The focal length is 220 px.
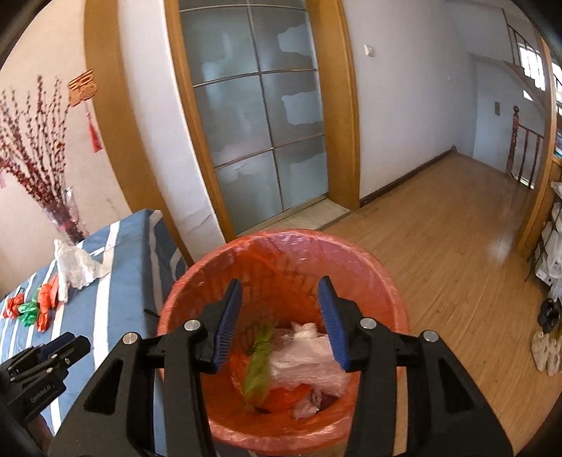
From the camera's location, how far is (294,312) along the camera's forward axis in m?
0.382

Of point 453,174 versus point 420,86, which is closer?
point 420,86

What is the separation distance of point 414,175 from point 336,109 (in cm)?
131.6

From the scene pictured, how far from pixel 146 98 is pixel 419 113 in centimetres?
224.2

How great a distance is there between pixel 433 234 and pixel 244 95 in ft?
5.083

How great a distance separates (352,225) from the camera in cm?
149.6

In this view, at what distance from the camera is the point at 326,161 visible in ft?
5.373

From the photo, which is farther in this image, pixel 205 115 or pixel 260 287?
pixel 205 115

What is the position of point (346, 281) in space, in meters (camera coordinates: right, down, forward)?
(0.093, 0.074, 0.290)

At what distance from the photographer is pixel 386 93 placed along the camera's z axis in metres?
1.274

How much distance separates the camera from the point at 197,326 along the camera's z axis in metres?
0.072

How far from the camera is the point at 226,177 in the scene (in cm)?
128.4

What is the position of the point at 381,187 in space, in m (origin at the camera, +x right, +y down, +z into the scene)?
(0.875, -0.355, 1.720)

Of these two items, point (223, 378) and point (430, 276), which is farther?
point (430, 276)

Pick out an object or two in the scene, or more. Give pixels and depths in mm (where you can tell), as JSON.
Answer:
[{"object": "green bag", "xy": [258, 366], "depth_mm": 301}, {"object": "orange bin", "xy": [386, 281], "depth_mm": 213}, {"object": "clear bag", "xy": [309, 359]}]

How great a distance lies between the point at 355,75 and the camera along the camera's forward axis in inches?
42.28

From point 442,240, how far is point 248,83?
5.302ft

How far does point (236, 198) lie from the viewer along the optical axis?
4.560 feet
